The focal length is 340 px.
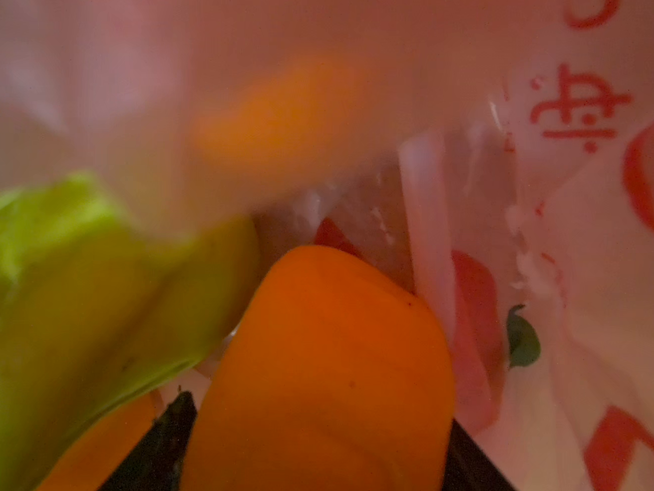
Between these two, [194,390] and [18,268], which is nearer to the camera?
[18,268]

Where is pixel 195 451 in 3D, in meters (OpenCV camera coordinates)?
(-0.027, 0.038, 0.069)

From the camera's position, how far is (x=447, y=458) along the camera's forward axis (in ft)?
0.247

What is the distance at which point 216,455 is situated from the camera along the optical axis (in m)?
0.067

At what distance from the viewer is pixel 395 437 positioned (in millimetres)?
72

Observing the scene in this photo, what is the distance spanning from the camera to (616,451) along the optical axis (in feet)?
0.434

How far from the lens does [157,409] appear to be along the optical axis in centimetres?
11.1

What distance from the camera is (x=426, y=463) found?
72 millimetres

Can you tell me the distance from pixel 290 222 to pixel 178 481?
7.5 cm

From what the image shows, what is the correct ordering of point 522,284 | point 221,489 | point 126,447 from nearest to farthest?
1. point 221,489
2. point 126,447
3. point 522,284

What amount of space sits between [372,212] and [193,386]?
3.20 inches

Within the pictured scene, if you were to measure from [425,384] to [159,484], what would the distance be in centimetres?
5.9

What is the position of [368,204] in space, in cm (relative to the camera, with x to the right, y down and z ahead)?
(1.4, -1.4, 12.0)

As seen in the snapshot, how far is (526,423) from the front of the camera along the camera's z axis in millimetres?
132

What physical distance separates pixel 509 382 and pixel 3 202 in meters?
0.162

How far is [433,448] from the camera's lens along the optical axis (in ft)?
0.245

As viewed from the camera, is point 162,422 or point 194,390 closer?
point 162,422

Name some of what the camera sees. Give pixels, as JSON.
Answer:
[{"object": "green fruit", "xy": [45, 314]}]
